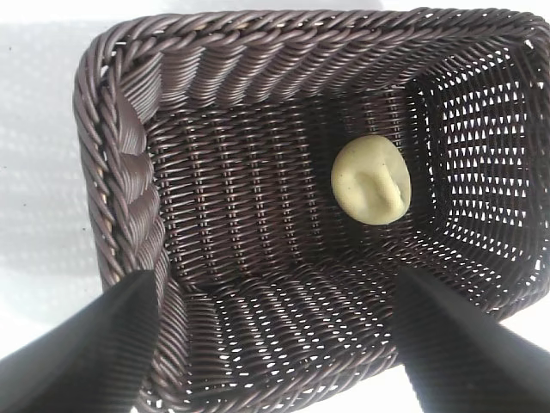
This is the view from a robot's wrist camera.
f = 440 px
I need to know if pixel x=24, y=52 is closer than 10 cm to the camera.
no
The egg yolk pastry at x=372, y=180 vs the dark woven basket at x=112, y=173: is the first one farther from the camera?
yes
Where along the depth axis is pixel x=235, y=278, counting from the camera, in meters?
Roughly 0.311 m from the viewpoint.
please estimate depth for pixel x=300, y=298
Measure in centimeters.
That's 29.3 cm.
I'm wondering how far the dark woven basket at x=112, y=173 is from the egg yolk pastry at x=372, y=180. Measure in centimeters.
About 18.9 cm apart.
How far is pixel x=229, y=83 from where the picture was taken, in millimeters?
Depth: 259 mm.
